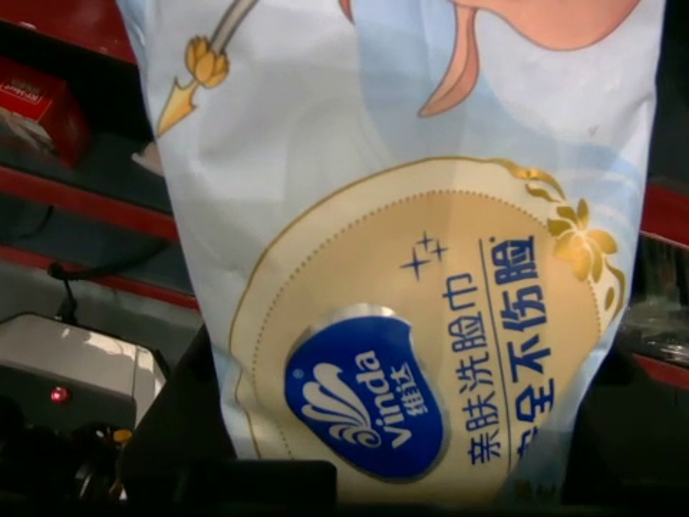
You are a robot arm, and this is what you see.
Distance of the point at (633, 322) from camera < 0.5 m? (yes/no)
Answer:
no
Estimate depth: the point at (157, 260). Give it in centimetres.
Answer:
roughly 103.9 cm
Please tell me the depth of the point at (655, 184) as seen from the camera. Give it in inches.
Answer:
roughly 13.1 in
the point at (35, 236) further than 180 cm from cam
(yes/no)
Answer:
no
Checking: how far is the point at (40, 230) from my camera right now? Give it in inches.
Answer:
roughly 39.7 in
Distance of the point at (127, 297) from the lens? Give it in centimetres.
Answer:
roughly 109.2 cm
